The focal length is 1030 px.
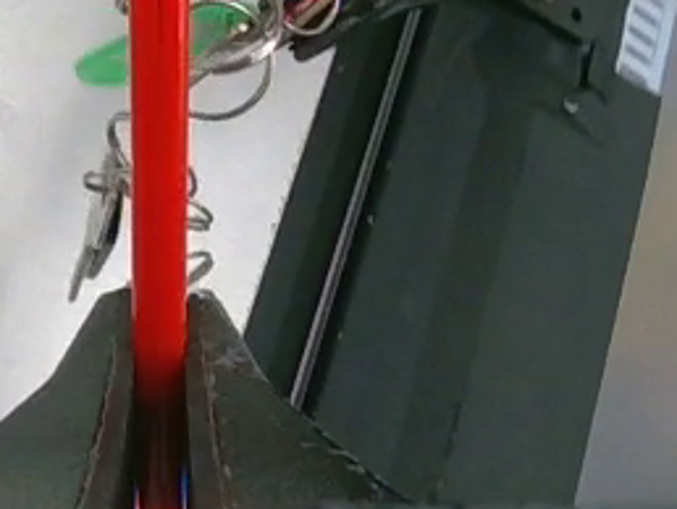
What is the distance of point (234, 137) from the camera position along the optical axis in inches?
15.39

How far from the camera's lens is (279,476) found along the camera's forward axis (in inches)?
3.27

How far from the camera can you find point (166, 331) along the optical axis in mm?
116

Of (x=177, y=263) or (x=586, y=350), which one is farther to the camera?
(x=586, y=350)

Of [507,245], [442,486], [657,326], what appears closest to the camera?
[442,486]

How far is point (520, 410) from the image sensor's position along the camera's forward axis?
44.2cm

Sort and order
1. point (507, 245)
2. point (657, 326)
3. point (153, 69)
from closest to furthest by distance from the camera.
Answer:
point (153, 69) < point (507, 245) < point (657, 326)

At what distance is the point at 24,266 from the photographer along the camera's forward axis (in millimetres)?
343

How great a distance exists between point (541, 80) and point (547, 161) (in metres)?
0.036

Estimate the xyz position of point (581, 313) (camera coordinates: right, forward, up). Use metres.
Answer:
(0.102, 0.465, -0.025)

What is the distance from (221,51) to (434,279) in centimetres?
23.8

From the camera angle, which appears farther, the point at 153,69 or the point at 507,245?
the point at 507,245

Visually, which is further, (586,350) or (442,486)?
(586,350)

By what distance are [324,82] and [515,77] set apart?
94 millimetres

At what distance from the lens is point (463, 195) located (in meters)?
0.440

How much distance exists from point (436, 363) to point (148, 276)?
0.319m

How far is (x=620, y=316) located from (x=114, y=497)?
42.3 cm

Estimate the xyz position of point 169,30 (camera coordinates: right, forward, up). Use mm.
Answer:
(-17, 103, 23)

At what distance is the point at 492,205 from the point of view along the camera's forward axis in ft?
1.464

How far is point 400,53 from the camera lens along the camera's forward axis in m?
0.437

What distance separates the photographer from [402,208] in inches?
16.69

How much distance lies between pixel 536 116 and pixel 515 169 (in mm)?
27

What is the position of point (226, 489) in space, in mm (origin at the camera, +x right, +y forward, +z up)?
(-9, 80, -18)
